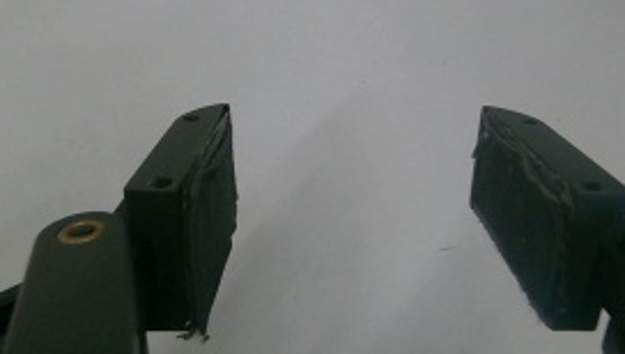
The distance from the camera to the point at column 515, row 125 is 95 mm.
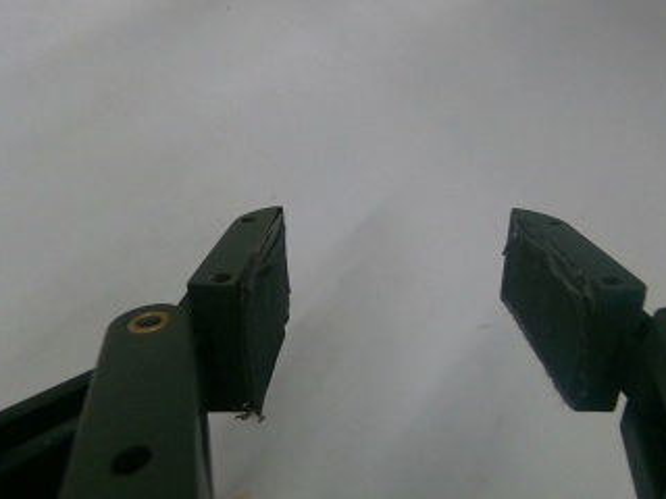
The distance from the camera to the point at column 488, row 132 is 187 mm.
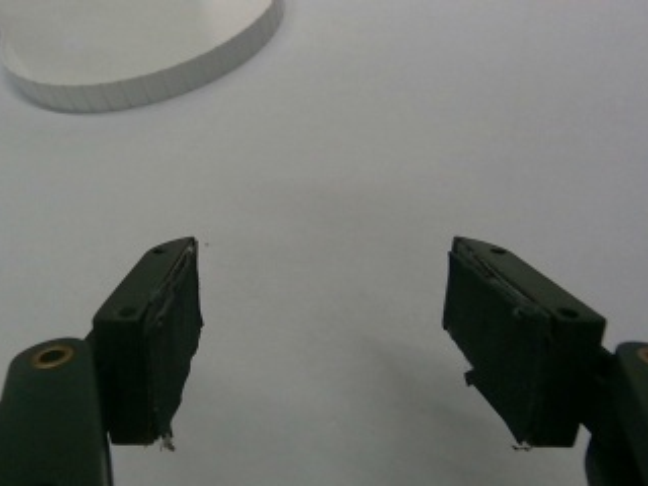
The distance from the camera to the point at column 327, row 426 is 122 mm.
